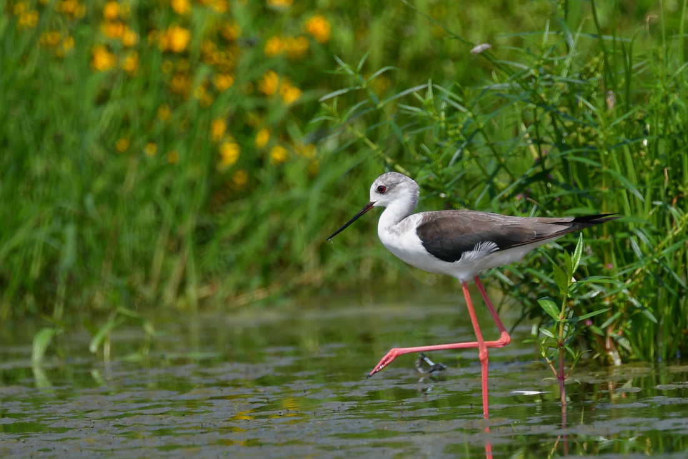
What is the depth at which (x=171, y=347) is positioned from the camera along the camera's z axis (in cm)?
1520

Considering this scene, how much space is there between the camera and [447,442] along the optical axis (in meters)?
8.29

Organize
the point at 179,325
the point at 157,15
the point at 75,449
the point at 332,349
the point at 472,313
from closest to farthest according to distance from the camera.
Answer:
the point at 75,449 < the point at 472,313 < the point at 332,349 < the point at 179,325 < the point at 157,15

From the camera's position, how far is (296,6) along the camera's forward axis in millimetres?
19234

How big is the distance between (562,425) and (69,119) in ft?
31.3

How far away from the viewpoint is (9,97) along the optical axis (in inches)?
669

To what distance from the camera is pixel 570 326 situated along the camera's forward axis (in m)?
10.1

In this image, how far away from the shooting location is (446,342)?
14023 mm

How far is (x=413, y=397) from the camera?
1069 centimetres

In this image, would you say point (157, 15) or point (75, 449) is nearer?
point (75, 449)

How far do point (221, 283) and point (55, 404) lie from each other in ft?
24.2

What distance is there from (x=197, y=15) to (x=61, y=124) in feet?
9.13

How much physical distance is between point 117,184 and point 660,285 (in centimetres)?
819

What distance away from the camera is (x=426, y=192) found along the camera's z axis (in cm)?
1326

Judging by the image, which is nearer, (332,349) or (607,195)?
(607,195)

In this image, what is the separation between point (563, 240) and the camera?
10.9 m

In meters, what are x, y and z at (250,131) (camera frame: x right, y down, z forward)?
(-0.95, -1.00, 20.33)

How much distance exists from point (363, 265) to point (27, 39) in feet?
13.4

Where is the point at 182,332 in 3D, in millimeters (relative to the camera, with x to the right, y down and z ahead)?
(-1342, 852, 16531)

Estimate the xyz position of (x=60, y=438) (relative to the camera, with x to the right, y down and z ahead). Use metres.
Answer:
(-1.33, 0.98, 9.30)

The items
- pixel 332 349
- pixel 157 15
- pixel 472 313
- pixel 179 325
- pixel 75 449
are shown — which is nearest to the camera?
pixel 75 449

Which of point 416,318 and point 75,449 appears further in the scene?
point 416,318

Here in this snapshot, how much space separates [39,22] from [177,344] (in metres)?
3.93
